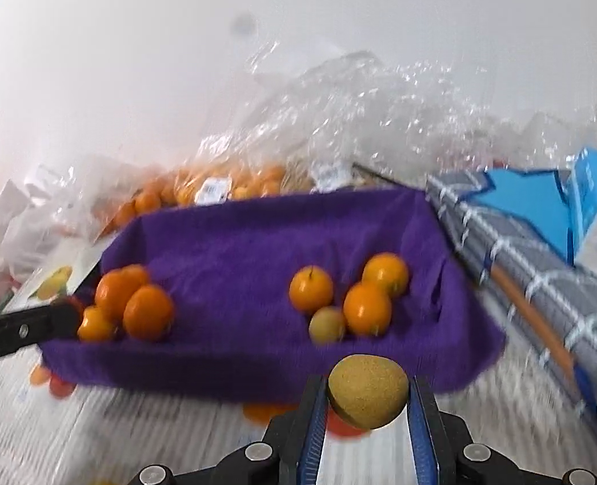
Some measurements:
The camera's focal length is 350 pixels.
> Estimate the distance from the camera to the spot at pixel (x=423, y=35).
A: 39.9 centimeters
B: 70.6 centimeters
A
> How far is the spot at pixel (x=416, y=288) to the spot at pixel (x=532, y=16)?
A: 154.3 centimeters
B: 82.6 centimeters
C: 44.2 centimeters
C
> Determine the additional camera distance of the spot at pixel (x=532, y=16) over the spot at pixel (x=416, y=288).
A: 22.7 centimeters
B: 32.9 centimeters
C: 10.9 centimeters
D: 15.7 centimeters
C
> Using depth, how far is the spot at pixel (x=135, y=444) from the spot at pixel (x=495, y=323)?
A: 47.7 centimeters
B: 87.6 centimeters
C: 160.7 centimeters
D: 26.0 centimeters
D
> Can you tell me whether the spot at pixel (x=393, y=65) or the spot at pixel (x=548, y=347) is closer to the camera?
A: the spot at pixel (x=548, y=347)
B: the spot at pixel (x=393, y=65)
A
